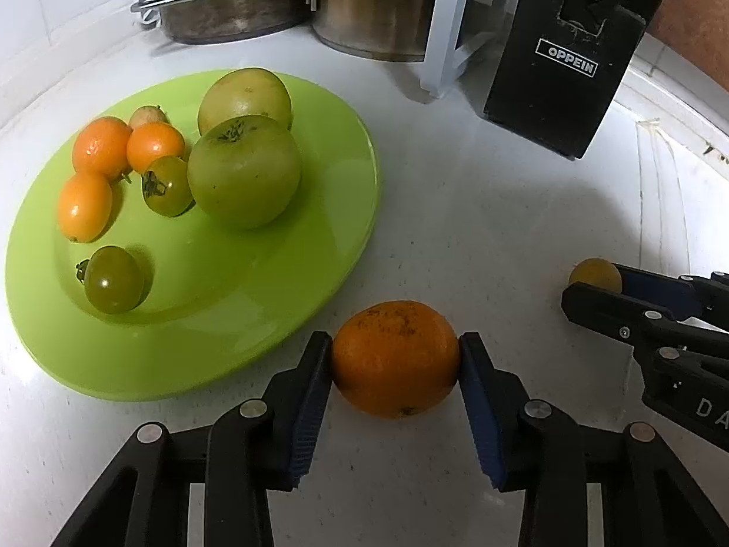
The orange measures 0.04m across.
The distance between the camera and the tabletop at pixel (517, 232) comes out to 0.19m.
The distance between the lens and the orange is 0.10m.
